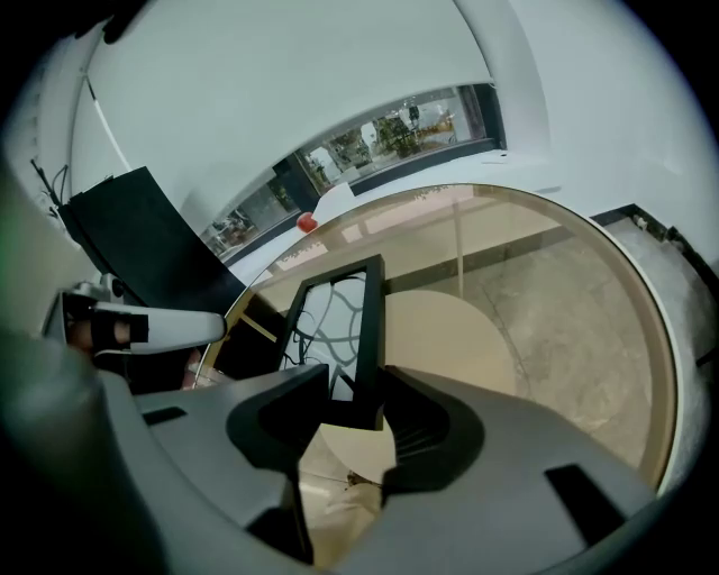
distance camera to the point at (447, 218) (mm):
327
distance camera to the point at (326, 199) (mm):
538
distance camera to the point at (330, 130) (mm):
465
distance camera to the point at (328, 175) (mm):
760
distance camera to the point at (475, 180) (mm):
384
